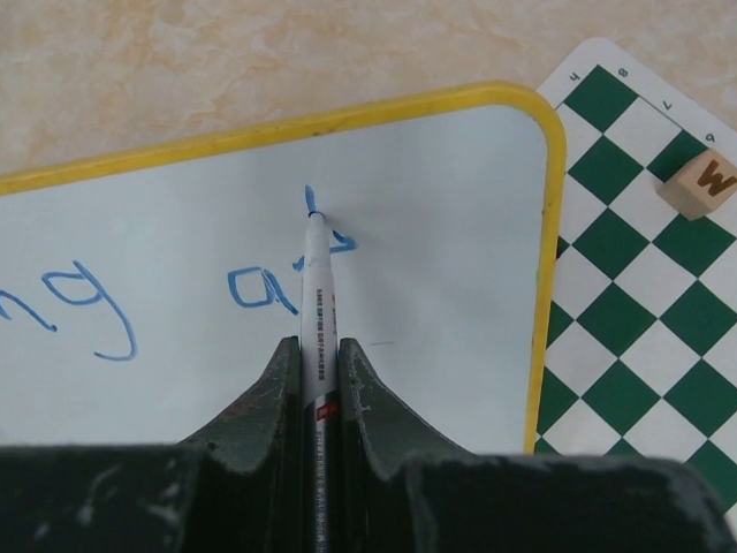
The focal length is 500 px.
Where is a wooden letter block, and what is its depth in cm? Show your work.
Position in the image: (709, 179)
Endpoints: (685, 167), (720, 204)
Span in the image = √((720 - 685)² + (204 - 167)²) = 51 px
Actual span ≈ 3.1 cm
Depth = focal length × actual span / span in the image = 500 × 3.1 / 51 = 30.4 cm
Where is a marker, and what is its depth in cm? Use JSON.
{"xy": [319, 336], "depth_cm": 13.1}
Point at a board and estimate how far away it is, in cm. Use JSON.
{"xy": [685, 377], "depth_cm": 32.6}
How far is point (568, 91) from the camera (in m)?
0.359
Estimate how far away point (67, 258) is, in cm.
19.2
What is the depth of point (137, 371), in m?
0.240
